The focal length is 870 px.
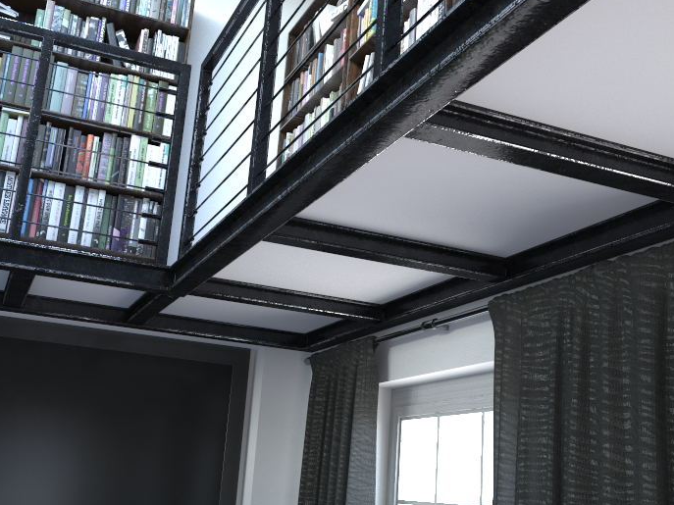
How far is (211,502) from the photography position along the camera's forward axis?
13.6ft

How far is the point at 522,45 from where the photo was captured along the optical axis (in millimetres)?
1326

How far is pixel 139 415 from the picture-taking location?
410cm

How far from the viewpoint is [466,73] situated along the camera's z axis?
4.67 ft

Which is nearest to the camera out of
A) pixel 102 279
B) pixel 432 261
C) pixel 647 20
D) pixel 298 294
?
pixel 647 20

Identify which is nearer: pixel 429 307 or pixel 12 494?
pixel 429 307

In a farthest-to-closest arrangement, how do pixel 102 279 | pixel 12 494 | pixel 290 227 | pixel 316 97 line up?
pixel 316 97 > pixel 12 494 > pixel 102 279 > pixel 290 227

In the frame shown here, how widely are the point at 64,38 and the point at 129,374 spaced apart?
162 centimetres

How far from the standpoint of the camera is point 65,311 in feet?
12.8

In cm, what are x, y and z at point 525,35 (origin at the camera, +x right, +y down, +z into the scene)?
(28, -32, 130)

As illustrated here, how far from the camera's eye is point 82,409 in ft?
13.2

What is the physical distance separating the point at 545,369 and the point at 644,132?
0.88m

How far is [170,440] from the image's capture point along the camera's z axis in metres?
4.13

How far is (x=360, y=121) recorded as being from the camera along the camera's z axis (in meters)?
1.78

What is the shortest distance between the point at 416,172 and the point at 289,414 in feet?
8.01

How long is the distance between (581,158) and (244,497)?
2.91 meters

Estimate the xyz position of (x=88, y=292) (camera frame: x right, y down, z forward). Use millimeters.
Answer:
(-1060, 172, 3717)

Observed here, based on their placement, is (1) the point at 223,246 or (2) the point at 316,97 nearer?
(1) the point at 223,246

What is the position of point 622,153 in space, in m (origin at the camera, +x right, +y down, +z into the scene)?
(0.61, -0.21, 1.86)

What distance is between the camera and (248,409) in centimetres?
436

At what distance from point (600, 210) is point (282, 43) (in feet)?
9.34

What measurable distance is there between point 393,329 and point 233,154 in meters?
1.43

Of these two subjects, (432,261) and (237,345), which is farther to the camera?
(237,345)
